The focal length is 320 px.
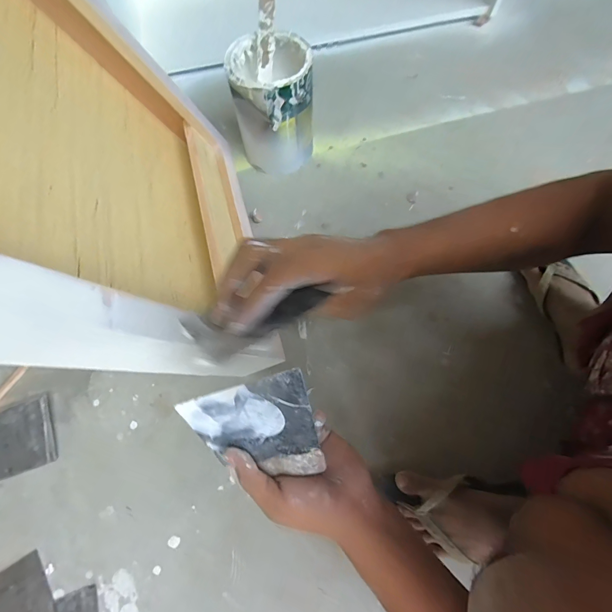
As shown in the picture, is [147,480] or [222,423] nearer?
[222,423]

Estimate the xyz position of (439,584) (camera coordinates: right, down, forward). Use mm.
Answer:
(116, 242, 276)

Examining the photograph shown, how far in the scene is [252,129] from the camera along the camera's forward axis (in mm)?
692

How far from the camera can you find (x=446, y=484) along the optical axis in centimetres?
47.0

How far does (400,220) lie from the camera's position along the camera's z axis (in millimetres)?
694

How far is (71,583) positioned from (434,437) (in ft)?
1.978

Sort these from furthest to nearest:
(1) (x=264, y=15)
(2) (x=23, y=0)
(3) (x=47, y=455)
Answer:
1. (1) (x=264, y=15)
2. (3) (x=47, y=455)
3. (2) (x=23, y=0)

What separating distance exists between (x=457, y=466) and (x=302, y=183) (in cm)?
62.6

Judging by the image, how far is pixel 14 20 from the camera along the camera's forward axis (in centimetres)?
40.0

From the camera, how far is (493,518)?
0.431 meters

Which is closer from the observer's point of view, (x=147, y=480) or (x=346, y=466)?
(x=346, y=466)

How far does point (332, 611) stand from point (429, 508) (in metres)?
0.201

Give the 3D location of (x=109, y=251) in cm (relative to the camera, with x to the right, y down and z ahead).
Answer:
(-24.2, -6.7, 39.1)

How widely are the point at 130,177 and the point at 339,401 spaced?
49.7 cm

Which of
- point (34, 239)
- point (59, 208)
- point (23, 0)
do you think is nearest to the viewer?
point (34, 239)

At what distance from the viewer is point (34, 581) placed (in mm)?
466

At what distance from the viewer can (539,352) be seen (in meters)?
0.568

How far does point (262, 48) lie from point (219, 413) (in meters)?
0.685

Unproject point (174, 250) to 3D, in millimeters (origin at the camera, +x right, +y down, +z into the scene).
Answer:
(-211, -88, 510)

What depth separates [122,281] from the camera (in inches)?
15.21

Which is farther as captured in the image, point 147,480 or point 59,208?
point 147,480

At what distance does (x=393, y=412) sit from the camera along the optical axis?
0.565 metres

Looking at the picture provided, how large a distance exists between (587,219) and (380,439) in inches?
16.42
